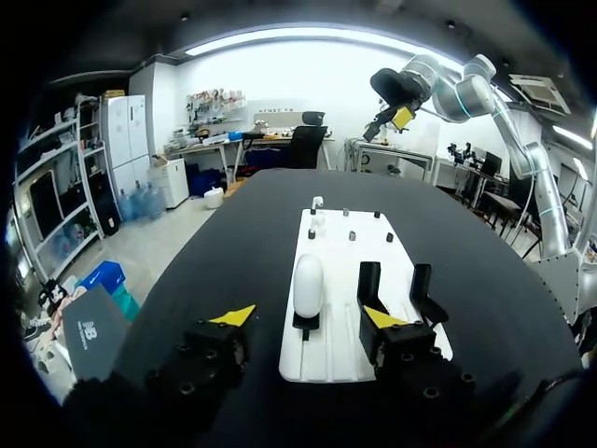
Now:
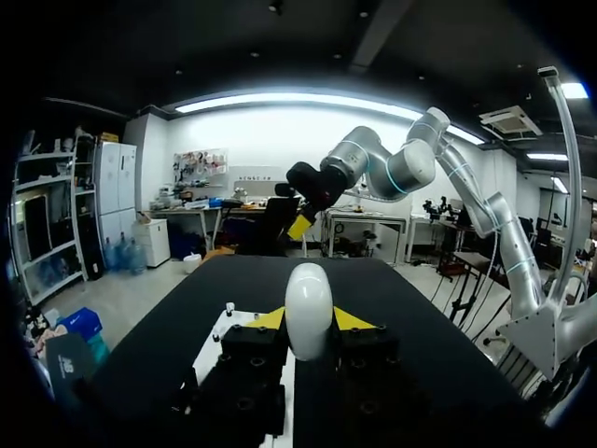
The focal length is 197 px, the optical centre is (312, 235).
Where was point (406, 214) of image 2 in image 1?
[432, 152]
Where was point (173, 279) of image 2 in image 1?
[195, 217]
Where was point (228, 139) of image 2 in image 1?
[245, 74]
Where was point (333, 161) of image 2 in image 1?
[412, 75]
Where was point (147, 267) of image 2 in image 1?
[166, 209]
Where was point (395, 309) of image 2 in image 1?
[460, 221]
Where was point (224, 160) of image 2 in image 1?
[242, 94]
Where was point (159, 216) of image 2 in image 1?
[175, 157]
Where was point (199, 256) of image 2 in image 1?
[220, 189]
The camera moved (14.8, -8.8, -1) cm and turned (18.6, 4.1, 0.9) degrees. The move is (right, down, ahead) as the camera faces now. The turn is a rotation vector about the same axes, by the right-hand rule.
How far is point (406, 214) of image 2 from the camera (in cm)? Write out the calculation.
Same point in image 1: (432, 152)
Lens distortion: too large to triangulate
Estimated depth ≈ 270.4 cm
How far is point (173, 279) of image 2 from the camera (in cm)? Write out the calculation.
Same point in image 1: (195, 217)
Lens distortion: too large to triangulate
Estimated depth ≈ 187.4 cm
